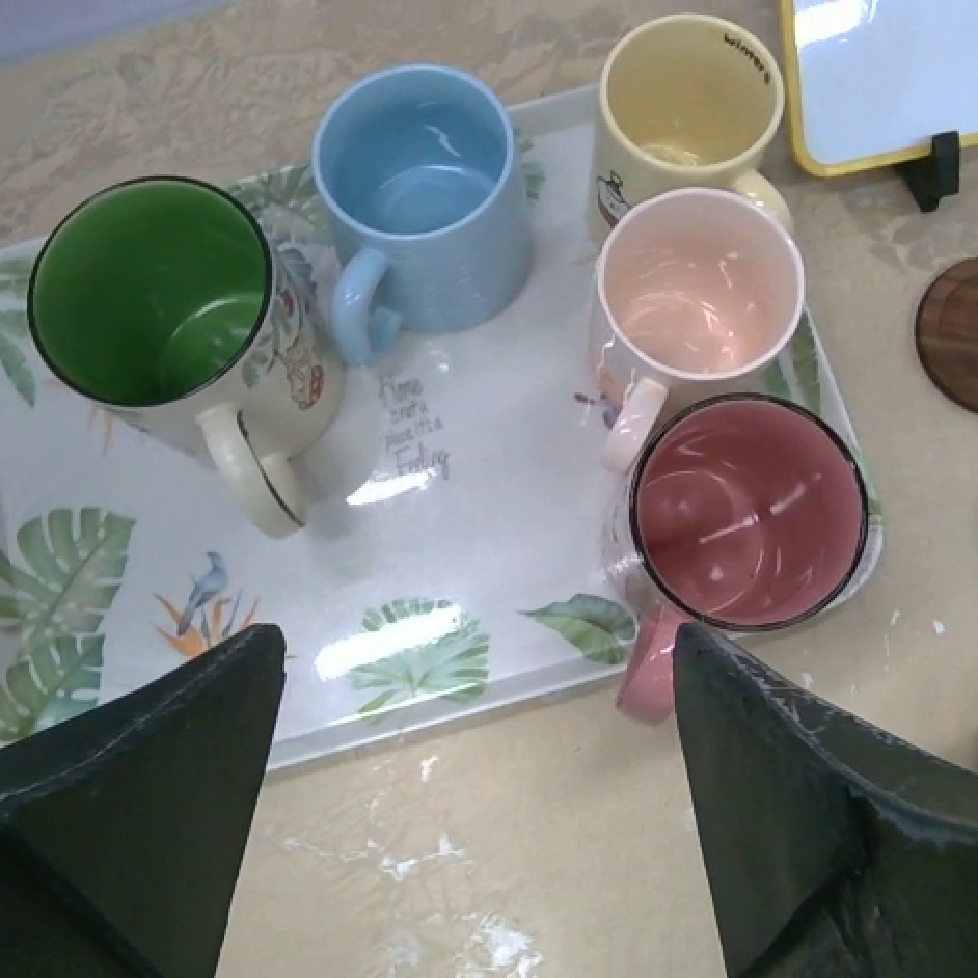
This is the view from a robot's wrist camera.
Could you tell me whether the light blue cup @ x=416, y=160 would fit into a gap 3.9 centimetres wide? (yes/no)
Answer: no
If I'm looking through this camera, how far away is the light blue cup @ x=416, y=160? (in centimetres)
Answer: 43.0 centimetres
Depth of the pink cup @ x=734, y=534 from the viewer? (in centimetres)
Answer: 40.2 centimetres
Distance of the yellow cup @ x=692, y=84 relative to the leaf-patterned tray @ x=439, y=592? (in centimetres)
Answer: 27.7 centimetres
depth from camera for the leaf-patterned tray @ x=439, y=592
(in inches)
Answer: 16.0 inches
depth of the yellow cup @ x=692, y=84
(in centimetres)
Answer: 38.7 centimetres
